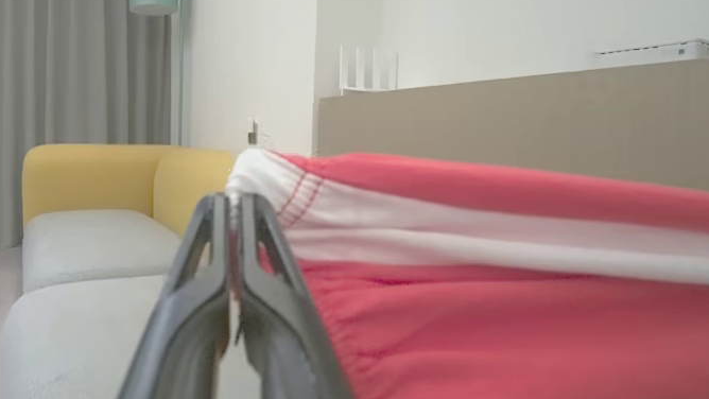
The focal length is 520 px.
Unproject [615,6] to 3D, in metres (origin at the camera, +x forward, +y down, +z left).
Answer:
(1.266, -0.429, -0.565)

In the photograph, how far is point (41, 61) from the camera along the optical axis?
280.7cm

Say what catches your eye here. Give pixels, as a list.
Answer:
- garment (559, 357)

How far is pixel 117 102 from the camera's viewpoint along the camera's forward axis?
3.10m

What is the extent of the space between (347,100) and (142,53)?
6.985 ft

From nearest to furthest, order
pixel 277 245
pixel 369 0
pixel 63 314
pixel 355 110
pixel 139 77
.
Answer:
pixel 277 245 < pixel 63 314 < pixel 355 110 < pixel 369 0 < pixel 139 77

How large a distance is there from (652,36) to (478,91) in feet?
1.16

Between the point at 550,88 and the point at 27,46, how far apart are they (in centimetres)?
293.9

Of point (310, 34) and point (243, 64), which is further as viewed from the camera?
point (243, 64)

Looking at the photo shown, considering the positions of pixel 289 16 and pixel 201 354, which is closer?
pixel 201 354

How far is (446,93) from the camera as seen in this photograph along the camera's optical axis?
4.322 ft

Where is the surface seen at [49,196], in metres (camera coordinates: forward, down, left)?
(2.239, -0.004, 1.444)

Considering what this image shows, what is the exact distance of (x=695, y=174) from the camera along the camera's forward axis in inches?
35.63

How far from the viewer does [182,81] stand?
2836mm

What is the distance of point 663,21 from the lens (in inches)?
46.83

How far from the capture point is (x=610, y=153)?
3.315 feet

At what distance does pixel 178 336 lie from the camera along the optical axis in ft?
0.23

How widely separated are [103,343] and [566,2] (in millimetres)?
1293
